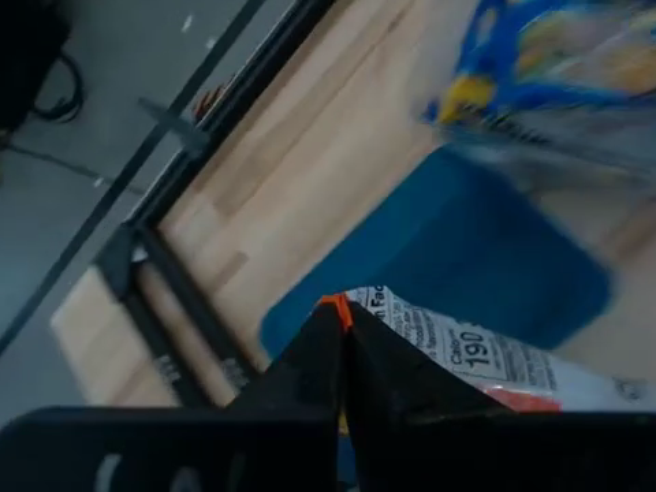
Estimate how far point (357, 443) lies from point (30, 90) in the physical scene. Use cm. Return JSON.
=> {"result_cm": 227.8}
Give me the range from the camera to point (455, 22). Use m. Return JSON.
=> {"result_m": 0.359}
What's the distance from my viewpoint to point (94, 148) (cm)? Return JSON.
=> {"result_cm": 164.4}
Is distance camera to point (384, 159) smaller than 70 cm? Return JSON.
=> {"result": true}
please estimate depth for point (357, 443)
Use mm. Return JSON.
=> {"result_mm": 86}
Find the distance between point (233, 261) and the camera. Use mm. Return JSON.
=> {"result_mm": 410}
